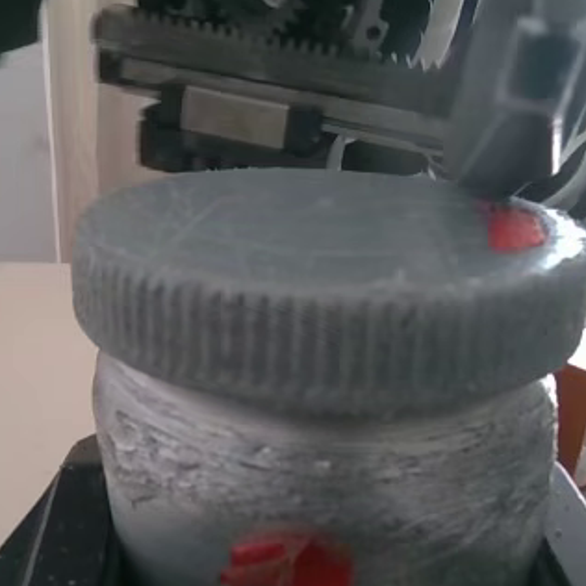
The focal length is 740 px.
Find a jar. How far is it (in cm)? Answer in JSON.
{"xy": [323, 564], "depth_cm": 5.8}
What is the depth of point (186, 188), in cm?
7.2
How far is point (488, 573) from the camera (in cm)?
6.2
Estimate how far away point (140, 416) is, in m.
0.061
